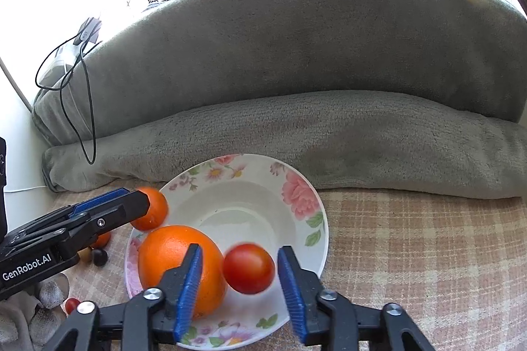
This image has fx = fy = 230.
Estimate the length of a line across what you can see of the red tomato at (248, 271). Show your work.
Real size ≈ 3.1 cm
Opposite edges: (248, 242), (248, 295)
Size in the image = 295 - 242 = 53 px
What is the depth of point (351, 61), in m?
0.150
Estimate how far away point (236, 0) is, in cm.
13.6
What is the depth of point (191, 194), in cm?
23.4
